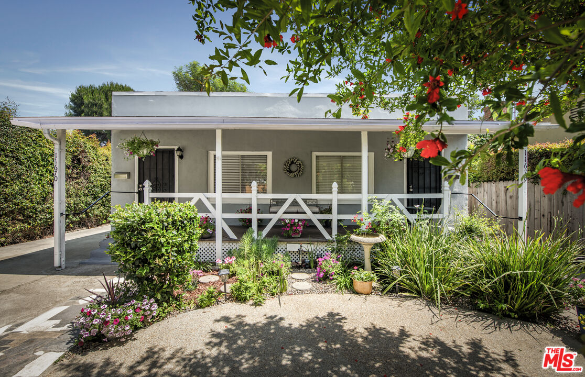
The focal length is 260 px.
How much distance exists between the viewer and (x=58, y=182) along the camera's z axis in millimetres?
5148

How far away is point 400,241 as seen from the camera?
4422 millimetres

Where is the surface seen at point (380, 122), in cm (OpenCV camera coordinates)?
(170, -128, 510)

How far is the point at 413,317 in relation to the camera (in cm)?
333

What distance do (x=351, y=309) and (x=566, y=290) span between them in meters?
2.63

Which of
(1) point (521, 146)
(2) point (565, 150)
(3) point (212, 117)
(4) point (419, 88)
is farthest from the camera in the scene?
(3) point (212, 117)

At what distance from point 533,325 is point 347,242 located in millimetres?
2793

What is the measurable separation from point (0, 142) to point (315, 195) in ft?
26.4

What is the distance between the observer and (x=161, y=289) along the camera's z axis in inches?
133

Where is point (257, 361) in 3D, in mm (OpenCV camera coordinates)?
(-329, 1633, 2492)

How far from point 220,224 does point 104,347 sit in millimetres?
2817

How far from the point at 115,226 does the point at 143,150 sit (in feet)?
12.2

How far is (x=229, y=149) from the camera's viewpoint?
748 cm

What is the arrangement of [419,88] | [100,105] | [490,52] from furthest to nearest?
[100,105] > [419,88] > [490,52]

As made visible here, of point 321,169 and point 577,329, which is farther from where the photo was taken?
point 321,169

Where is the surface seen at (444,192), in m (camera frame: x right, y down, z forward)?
(3.14, 0.09, 5.45)

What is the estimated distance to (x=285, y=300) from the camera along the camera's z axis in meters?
3.89

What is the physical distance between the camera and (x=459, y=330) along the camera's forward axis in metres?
3.03

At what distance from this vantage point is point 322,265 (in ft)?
15.2

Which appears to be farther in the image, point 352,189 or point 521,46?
point 352,189

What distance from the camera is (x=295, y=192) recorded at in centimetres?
744

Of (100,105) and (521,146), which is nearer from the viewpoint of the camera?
(521,146)

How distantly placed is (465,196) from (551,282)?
3.46 metres
